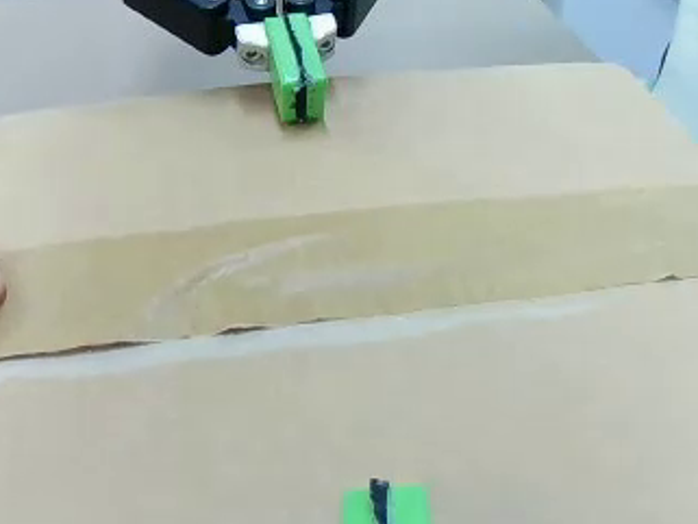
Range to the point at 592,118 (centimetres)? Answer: 30.3 centimetres, roughly.
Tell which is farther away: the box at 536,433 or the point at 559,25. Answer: Looks like the point at 559,25.
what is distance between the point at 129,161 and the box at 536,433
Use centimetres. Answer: About 17.5 centimetres, straight-line.
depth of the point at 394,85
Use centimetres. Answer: Looks like 32.2 centimetres.
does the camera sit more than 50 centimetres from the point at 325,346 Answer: Nope
